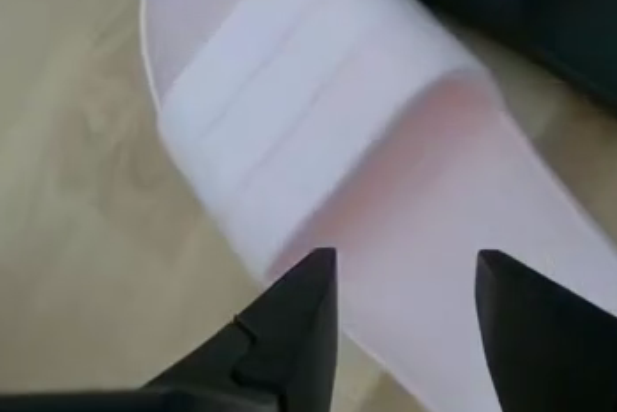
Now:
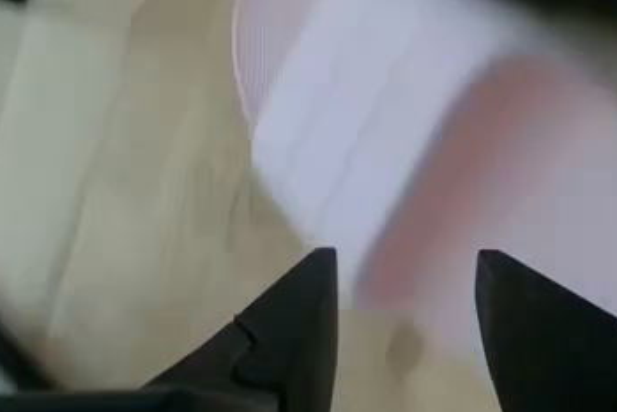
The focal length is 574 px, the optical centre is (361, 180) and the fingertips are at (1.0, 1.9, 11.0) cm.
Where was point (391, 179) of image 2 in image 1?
[325, 172]
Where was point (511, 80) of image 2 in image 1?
[446, 98]
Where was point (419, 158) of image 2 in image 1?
[358, 157]
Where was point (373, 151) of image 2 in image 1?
[309, 142]
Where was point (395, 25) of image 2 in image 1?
[347, 26]
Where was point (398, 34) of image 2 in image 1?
[348, 35]
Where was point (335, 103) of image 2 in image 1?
[270, 88]
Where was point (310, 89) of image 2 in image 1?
[242, 68]
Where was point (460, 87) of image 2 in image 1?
[408, 99]
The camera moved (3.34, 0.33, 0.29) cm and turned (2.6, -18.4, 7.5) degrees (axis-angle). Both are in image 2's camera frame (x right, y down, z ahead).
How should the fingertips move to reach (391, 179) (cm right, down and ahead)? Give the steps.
Same point in image 1: (325, 172)
Lens distortion: small
Corrected for the turn = (325, 172) rotated by (-2.6, 18.4, -7.5) degrees = (513, 191)
Parallax in x = 513 - 391 = 122 px
Pixels from centre = 513 - 361 = 152 px
Depth = (focal length × move right - pixels from centre × move ahead) / parallax = (574 × 3.34 - 152 × 0.29) / 122 = (1917.16 - 44.08) / 122 = 1873.08 / 122 = 15.4 cm
Right of the camera = (x - centre x) × depth / focal length = (391 - 361) × 15.4 / 574 = 0.8 cm
Down from the camera = (y - centre y) × depth / focal length = (179 - 180) × 15.4 / 574 = 0.0 cm
From the fingertips = (right, down, depth) - fingertips = (0.8, 0.0, 15.4) - (1.0, 1.9, 11.0) = (-0.2, -1.9, 4.4) cm
Would closing now pinch that exact spot? no
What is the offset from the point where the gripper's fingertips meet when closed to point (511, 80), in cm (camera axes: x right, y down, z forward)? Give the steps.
Same point in image 1: (446, 98)
Lens distortion: small
Corrected for the turn = (446, 98) rotated by (-2.6, 18.4, -7.5) degrees = (638, 93)
Parallax in x = 638 - 511 = 127 px
Pixels from centre = 638 - 361 = 277 px
Depth = (focal length × move right - pixels from centre × move ahead) / parallax = (574 × 3.34 - 277 × 0.29) / 127 = (1917.16 - 80.33) / 127 = 1836.83 / 127 = 14.5 cm
Right of the camera = (x - centre x) × depth / focal length = (511 - 361) × 14.5 / 574 = 3.8 cm
Down from the camera = (y - centre y) × depth / focal length = (80 - 180) × 14.5 / 574 = -2.5 cm
From the fingertips = (right, down, depth) - fingertips = (3.8, -2.5, 14.5) - (1.0, 1.9, 11.0) = (2.8, -4.4, 3.5) cm
Would closing now pinch that exact spot? no
